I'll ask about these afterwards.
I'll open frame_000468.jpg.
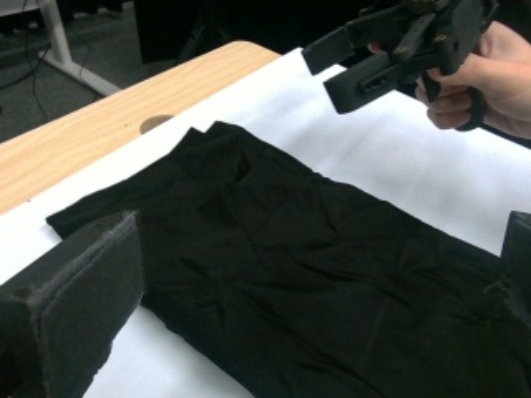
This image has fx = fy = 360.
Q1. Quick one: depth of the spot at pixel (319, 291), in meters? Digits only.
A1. 0.25

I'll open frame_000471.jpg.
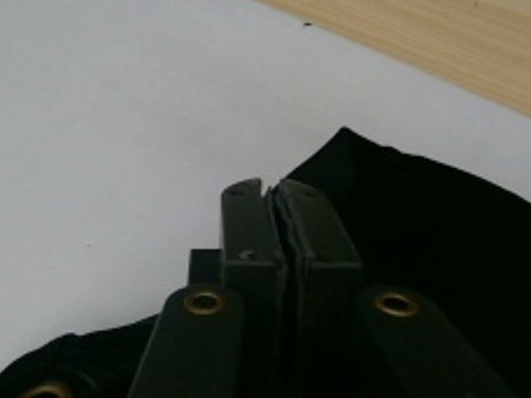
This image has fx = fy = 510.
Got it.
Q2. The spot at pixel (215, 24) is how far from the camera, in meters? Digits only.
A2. 0.22

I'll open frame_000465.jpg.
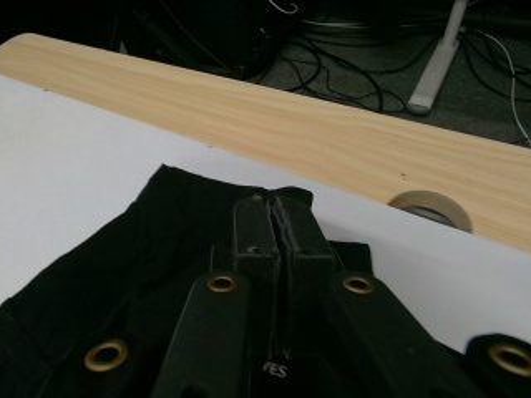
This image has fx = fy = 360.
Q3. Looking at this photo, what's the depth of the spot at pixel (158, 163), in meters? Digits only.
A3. 0.26

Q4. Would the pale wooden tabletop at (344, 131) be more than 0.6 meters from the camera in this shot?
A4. No

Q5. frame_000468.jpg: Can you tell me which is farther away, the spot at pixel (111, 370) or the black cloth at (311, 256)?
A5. black cloth at (311, 256)

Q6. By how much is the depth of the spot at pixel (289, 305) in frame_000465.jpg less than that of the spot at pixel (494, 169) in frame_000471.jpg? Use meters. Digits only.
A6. 0.09

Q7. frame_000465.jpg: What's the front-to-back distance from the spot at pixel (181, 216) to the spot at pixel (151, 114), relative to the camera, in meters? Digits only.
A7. 0.11

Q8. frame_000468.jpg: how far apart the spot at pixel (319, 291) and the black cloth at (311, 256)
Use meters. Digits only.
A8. 0.03

